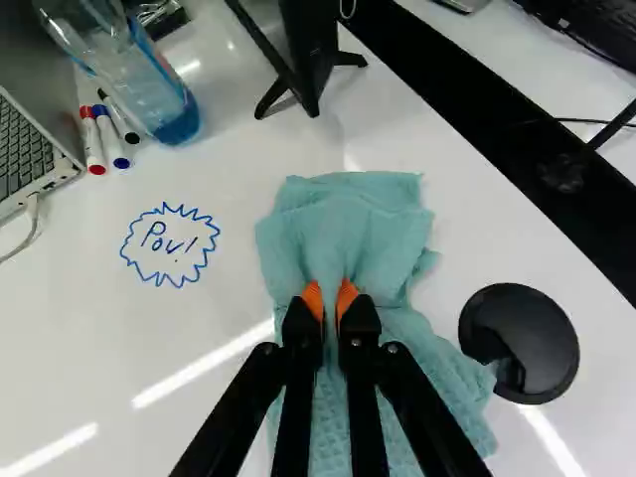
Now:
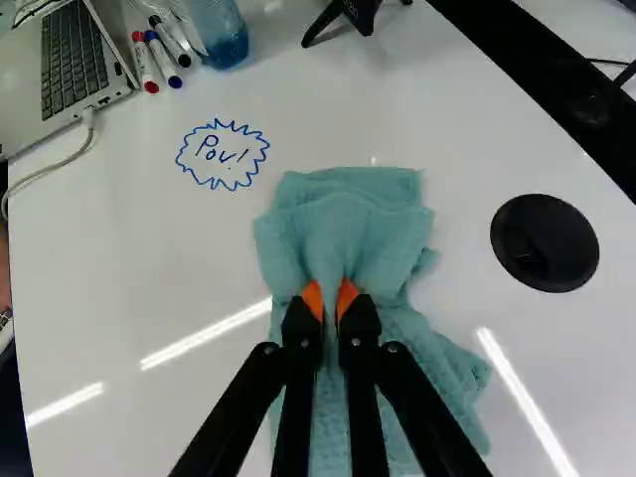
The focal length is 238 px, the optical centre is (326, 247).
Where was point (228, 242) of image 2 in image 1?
[172, 352]
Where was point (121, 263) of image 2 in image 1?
[61, 378]
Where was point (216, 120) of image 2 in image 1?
[164, 204]
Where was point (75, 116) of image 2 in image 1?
[19, 204]
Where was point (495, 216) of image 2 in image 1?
[464, 310]
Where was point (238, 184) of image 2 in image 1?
[185, 279]
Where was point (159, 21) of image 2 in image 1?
[105, 94]
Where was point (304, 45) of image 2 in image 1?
[257, 116]
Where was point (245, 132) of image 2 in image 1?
[195, 217]
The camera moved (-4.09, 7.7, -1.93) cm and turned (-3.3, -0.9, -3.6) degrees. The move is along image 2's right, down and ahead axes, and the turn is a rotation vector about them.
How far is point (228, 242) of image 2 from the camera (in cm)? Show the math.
Same point in image 1: (172, 352)
Lens distortion: small
Corrected for the turn = (172, 352) rotated by (3.3, 0.9, 3.6) degrees = (175, 326)
Shift in y = 326 - 242 = 84 px
Pixels from centre = 326 - 247 = 79 px
Depth = (focal length · move down - pixels from centre · move ahead) / shift = (238 · 7.7 - 79 · (-1.93)) / 84 = (1832.6 - (-152.47)) / 84 = 1985.07 / 84 = 23.6 cm
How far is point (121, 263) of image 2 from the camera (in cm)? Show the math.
Same point in image 1: (61, 378)
Lens distortion: too large to triangulate
Estimated depth ≈ 24.1 cm
